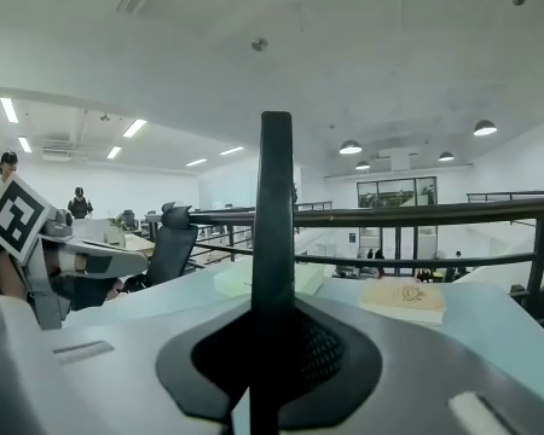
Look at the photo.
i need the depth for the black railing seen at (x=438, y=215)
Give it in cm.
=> 52.4
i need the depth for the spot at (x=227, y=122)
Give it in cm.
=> 262.5
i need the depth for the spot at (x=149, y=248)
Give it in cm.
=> 138.8
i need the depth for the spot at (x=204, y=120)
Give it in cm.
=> 233.1
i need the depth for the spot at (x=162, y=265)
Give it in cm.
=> 115.3
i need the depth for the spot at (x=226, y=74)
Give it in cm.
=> 212.4
